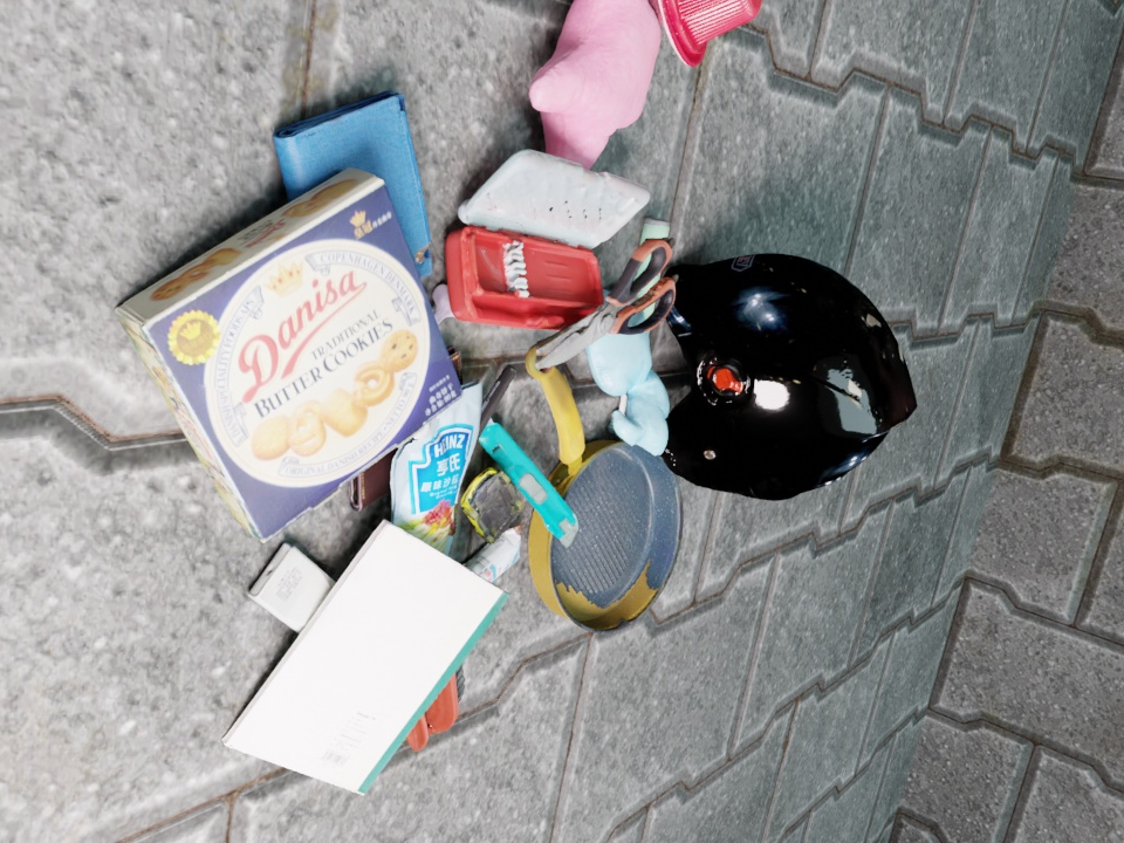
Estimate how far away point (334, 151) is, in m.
0.719
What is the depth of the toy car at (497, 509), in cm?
95.2
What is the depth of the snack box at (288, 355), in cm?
70.6
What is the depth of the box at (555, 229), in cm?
88.6
